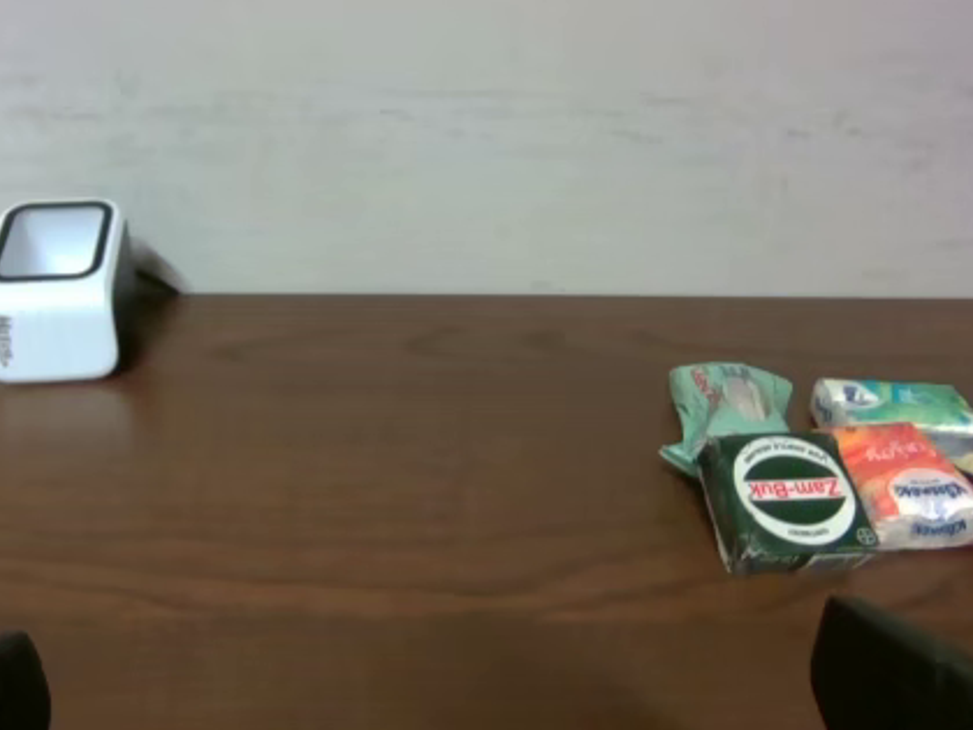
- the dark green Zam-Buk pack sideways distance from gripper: 169mm right.
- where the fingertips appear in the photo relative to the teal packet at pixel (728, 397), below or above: Below.
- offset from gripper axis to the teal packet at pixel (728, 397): 175mm right, 96mm down.
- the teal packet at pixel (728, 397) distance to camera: 417mm.
